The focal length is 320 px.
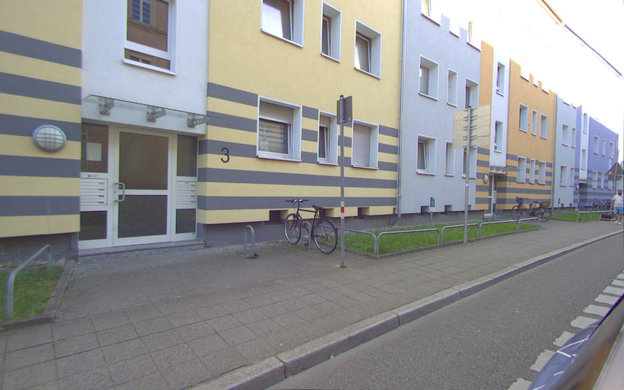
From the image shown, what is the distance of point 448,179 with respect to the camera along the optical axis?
1293 centimetres

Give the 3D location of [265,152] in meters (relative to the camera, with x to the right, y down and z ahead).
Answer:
(-1.03, -0.90, 7.81)

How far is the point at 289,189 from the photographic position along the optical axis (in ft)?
26.1

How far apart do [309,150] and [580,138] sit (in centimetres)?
2498

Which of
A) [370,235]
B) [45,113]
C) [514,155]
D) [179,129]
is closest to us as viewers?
[45,113]

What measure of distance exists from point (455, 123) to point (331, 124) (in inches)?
134

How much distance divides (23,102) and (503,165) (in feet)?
59.3

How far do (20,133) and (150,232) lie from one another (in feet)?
8.23

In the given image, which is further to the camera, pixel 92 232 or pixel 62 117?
pixel 92 232

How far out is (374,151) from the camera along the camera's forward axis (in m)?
10.3

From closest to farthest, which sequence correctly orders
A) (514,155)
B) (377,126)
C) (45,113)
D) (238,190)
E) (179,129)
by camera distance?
(45,113), (179,129), (238,190), (377,126), (514,155)

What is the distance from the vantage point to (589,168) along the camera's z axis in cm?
2494

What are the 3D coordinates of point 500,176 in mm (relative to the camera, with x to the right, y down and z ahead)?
(10051, -750, 16872)

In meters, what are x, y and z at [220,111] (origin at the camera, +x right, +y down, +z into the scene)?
(-1.81, -1.58, 6.66)

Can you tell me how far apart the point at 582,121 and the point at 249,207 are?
2763cm

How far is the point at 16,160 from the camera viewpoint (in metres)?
4.63

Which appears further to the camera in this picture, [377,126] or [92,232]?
[377,126]

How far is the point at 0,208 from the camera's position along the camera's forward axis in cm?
453

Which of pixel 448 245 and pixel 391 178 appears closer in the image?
pixel 448 245

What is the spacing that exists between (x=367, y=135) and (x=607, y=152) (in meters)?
29.1

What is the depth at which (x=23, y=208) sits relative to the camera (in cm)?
468

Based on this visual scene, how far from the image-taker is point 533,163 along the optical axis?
19.1m

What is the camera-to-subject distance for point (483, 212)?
15174mm
